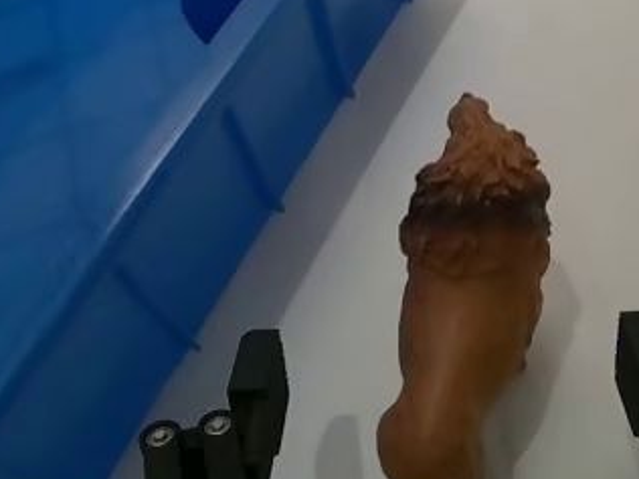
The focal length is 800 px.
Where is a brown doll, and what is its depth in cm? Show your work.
Position in the image: (470, 328)
Endpoints: (404, 297), (540, 312)
Apparent size = √((540 - 404)² + (312 - 297)²) = 137 px
Real size ≈ 3.1 cm
Distance = focal length · real size / apparent size = 800 · 3.1 / 137 = 18.1 cm
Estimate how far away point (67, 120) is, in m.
0.27
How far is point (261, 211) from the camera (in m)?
0.24
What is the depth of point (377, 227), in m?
0.24
